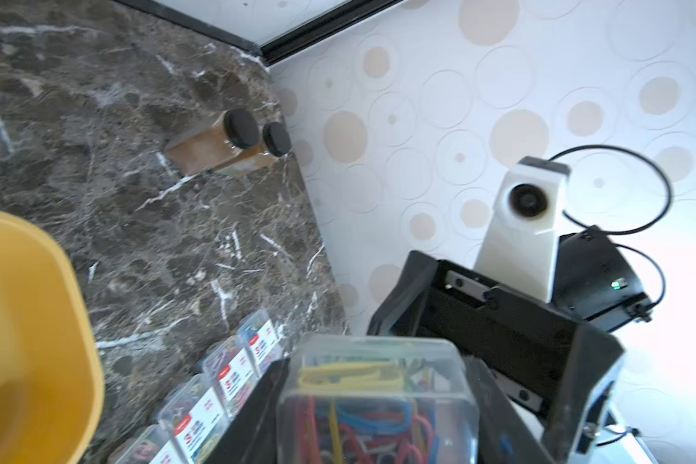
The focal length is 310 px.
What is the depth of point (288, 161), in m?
0.62
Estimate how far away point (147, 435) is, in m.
0.27
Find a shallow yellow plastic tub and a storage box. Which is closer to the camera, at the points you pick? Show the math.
Shallow yellow plastic tub: at (18, 382), depth ≈ 21.4 cm
Storage box: at (376, 408), depth ≈ 7.0 cm
Comparison: 7.0 < 21.4
Answer: storage box
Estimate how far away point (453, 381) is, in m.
0.08
